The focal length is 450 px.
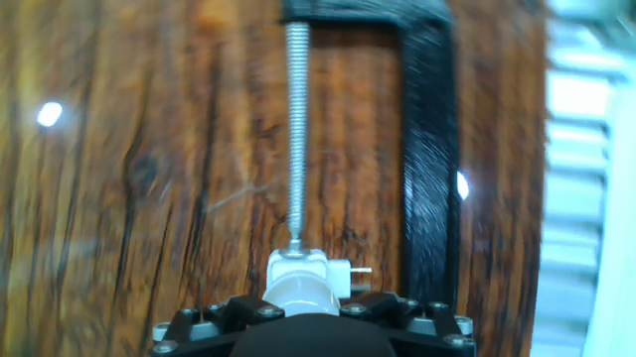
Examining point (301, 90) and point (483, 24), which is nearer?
point (301, 90)

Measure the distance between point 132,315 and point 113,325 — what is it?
0.016 metres

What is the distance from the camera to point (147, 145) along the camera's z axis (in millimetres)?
350

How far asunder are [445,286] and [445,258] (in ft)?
0.071

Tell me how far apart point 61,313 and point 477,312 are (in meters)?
0.329

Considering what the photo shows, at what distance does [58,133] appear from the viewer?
0.347 m

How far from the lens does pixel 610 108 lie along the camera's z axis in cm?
36.9

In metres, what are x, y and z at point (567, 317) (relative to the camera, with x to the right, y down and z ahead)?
(0.203, 0.118, 0.370)

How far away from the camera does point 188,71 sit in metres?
0.351

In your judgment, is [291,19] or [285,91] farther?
[285,91]

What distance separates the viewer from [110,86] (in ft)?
1.142

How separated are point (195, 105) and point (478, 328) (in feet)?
0.948

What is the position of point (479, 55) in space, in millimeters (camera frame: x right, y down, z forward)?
(127, -96, 362)

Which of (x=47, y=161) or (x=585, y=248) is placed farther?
(x=585, y=248)

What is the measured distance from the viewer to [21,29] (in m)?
0.344

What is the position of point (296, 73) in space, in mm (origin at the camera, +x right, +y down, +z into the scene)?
(-18, -75, 334)

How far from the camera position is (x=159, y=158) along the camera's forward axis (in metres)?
0.351

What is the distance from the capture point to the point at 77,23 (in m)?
0.346

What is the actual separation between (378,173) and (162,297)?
19.7 cm

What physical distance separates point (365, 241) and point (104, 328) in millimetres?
215

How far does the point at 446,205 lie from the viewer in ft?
1.146
